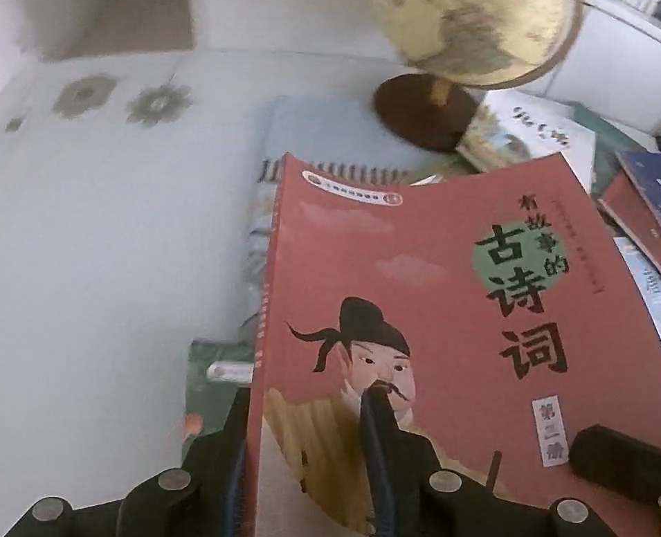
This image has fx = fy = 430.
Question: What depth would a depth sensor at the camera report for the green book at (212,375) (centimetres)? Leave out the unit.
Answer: 26.7

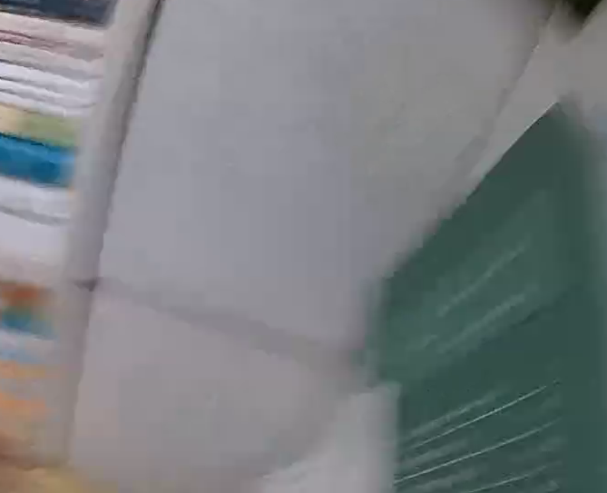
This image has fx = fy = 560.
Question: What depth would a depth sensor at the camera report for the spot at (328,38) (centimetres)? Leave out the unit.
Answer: 25.4

